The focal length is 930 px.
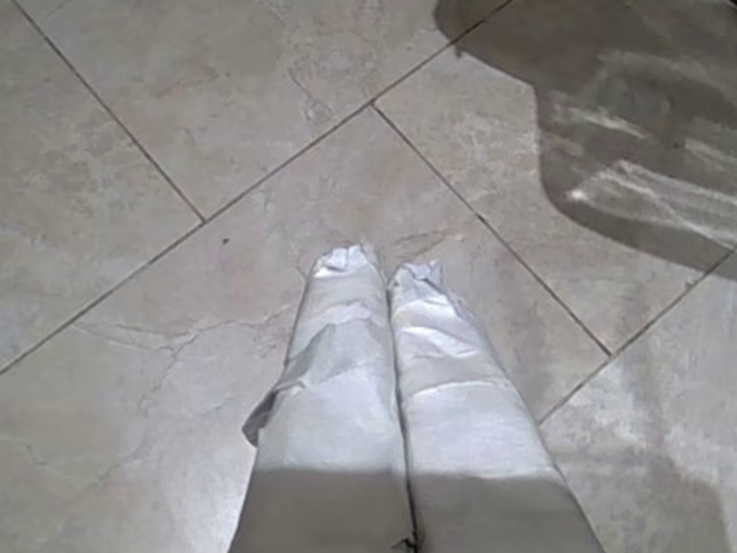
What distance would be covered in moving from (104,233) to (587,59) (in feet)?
1.674

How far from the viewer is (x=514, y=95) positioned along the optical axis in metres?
0.944

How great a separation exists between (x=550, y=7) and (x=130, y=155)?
17.90 inches

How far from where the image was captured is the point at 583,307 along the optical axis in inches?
34.26

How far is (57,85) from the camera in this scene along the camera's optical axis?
894 millimetres

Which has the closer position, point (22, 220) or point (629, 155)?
point (22, 220)

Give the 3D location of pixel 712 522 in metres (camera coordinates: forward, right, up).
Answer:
(0.811, 0.293, -0.212)

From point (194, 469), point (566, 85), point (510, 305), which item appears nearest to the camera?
point (194, 469)

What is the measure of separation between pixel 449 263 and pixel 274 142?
20.3 cm

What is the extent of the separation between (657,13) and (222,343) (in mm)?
567

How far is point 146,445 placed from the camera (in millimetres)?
780

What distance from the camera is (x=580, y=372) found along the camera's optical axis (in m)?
0.847

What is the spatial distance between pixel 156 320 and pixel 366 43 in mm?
354

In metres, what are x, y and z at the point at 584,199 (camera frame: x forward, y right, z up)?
(0.911, 0.203, 0.073)

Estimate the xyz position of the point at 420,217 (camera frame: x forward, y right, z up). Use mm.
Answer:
(885, 46, 55)

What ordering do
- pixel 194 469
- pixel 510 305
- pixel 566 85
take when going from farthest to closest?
pixel 566 85, pixel 510 305, pixel 194 469

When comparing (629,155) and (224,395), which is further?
(629,155)

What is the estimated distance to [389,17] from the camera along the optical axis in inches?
37.91

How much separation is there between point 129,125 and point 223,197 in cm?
11.9

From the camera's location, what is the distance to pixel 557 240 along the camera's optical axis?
0.892m

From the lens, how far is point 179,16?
0.937 m

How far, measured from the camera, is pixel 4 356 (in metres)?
0.793
